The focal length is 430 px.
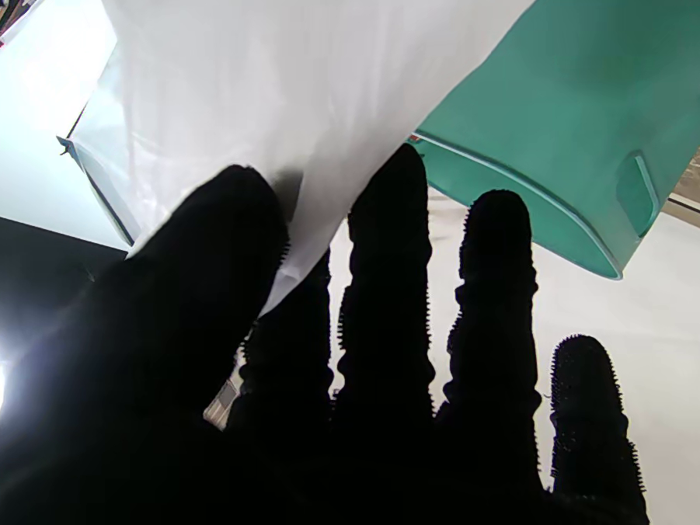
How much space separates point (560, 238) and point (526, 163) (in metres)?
0.150

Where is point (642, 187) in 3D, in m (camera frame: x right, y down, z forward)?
(0.179, -0.046, 0.255)

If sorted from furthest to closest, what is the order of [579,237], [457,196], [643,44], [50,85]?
[50,85]
[457,196]
[579,237]
[643,44]

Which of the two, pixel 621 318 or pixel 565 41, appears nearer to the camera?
pixel 565 41

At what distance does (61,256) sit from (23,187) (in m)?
0.640

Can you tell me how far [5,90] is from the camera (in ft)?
7.542

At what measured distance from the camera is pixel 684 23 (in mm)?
221

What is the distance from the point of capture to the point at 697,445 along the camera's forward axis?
0.445 meters

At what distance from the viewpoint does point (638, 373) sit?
1.635 ft

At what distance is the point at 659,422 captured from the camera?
470 mm

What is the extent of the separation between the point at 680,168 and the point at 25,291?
357.3 cm

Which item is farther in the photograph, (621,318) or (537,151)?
(621,318)

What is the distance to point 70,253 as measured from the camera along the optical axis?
311.7 centimetres

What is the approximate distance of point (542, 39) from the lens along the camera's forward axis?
240 mm

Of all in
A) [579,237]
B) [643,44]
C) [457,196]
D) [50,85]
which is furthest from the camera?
[50,85]

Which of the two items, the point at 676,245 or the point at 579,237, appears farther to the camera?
the point at 676,245

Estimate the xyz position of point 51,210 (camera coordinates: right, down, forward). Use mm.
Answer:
(-1910, -331, 2748)

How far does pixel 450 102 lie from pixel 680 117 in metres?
0.135

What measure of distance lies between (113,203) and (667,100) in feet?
7.463

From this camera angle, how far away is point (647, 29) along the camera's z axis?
21.7 centimetres

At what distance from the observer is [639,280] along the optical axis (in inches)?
20.83

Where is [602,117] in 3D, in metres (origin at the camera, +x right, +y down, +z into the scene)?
(0.130, -0.075, 0.216)

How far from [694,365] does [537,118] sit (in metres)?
0.433
